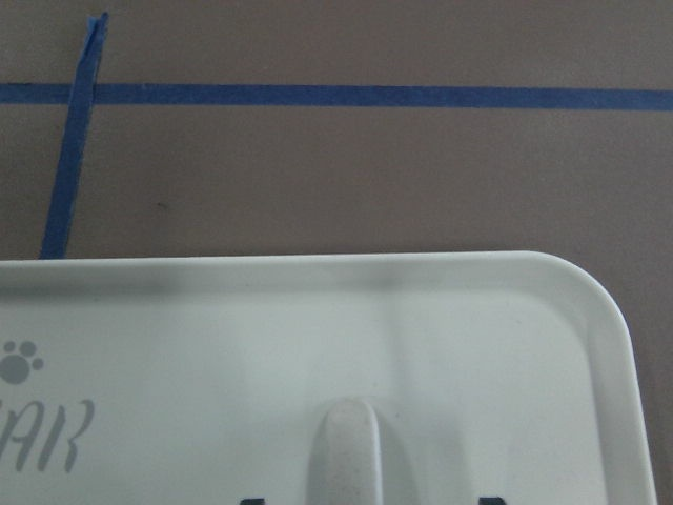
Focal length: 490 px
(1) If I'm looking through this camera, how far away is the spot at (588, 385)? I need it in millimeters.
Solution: 172 millimeters
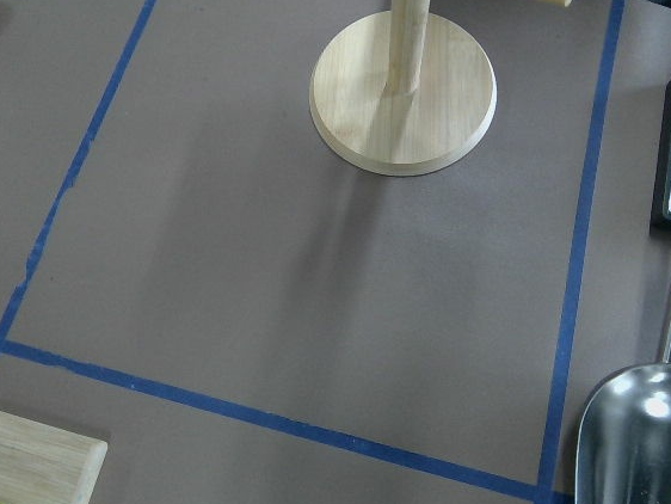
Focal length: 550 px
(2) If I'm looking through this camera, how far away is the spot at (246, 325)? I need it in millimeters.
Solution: 404 millimeters
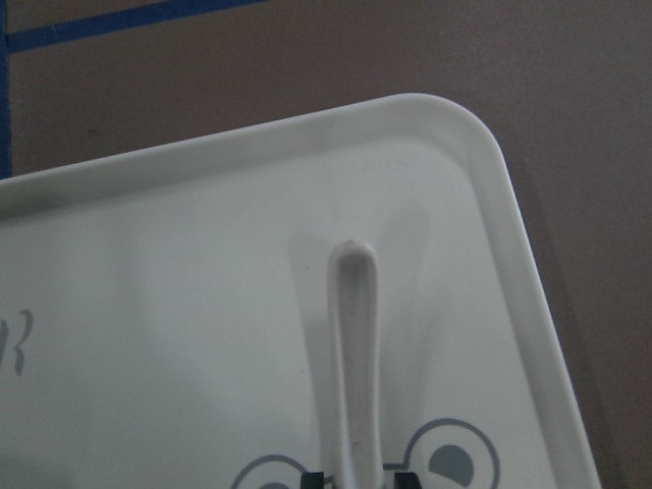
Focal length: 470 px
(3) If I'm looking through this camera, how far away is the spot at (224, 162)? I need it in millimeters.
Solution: 186 millimeters
